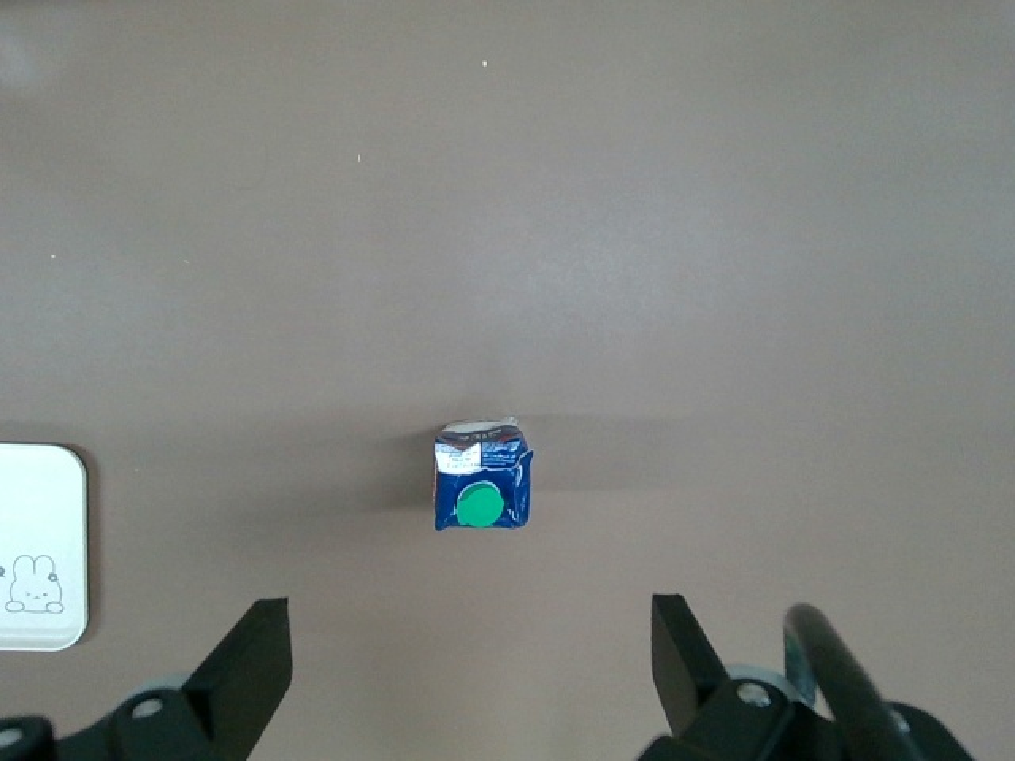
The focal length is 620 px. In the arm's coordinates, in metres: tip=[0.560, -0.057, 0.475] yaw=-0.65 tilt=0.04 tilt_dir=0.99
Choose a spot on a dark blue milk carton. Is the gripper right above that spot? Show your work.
Dark blue milk carton: at (481, 455)
Where the gripper would land: (497, 406)
Offset right in the image: about -0.009 m
Offset up in the image: about -0.014 m
Image right, in the arm's axes = (cos(yaw), sin(yaw)) = (cos(-0.65), sin(-0.65)) = (0.796, -0.605)
Image up, in the arm's axes = (-sin(yaw), cos(yaw)) = (0.605, 0.796)
Move = offset right * image right + offset up * image up = -0.009 * (0.796, -0.605) + (-0.014) * (0.605, 0.796) = (-0.016, -0.006) m
New position = tip + move = (0.560, -0.057) + (-0.016, -0.006) = (0.544, -0.063) m
Length of the move = sqrt((-0.016)^2 + (-0.006)^2) = 0.017 m
Lined up (within 0.02 m)? 0.017 < 0.02, so yes
